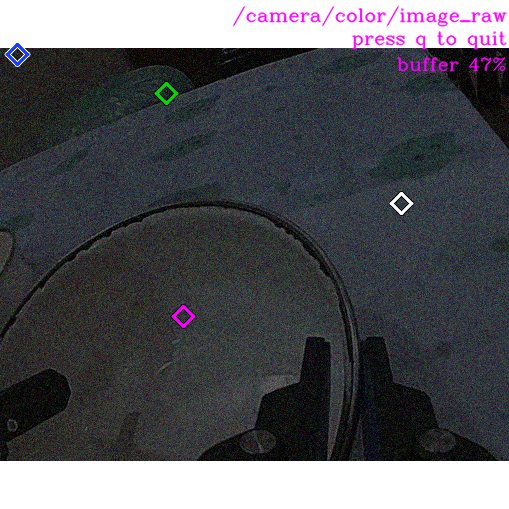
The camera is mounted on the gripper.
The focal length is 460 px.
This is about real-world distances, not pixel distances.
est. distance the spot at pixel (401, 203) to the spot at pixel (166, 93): 1066 mm
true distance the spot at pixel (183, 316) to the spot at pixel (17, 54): 1653 mm
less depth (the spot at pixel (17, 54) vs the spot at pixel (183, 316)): the spot at pixel (183, 316)
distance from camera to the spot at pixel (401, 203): 261 mm
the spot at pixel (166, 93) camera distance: 1188 mm
